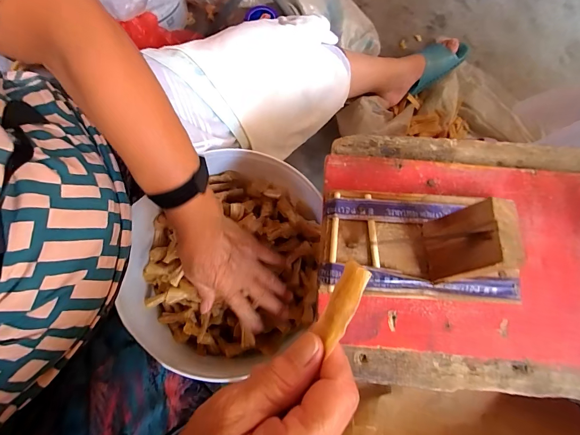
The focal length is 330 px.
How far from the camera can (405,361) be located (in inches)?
10.92

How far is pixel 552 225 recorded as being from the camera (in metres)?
0.294

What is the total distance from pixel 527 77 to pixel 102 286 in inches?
39.75

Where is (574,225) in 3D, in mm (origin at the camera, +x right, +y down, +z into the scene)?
(255, 7, 293)

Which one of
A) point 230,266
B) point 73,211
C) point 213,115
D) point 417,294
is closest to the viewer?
point 417,294

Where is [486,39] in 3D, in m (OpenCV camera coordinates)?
(0.508, -0.463, 0.848)

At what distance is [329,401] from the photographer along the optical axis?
0.153 metres

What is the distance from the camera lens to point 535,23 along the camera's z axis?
86.8cm

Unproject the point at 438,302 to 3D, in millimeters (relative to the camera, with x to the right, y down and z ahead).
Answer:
(126, 72, 277)

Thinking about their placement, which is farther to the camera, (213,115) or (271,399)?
(213,115)

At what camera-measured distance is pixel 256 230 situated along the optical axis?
440 millimetres

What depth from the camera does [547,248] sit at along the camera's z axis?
0.287m

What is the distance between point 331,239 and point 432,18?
89.2 cm

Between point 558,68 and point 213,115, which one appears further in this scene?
point 558,68

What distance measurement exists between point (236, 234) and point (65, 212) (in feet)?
0.574

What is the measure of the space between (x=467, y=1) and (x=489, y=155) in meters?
0.826

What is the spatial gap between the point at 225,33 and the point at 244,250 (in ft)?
1.050

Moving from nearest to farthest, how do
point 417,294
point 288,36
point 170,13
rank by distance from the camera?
point 417,294 < point 288,36 < point 170,13

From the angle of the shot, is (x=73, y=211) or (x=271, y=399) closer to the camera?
(x=271, y=399)

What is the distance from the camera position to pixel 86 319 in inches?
12.54

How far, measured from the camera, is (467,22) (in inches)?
34.46

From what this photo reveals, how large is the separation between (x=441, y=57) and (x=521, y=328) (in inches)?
26.99

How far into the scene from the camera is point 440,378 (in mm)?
275
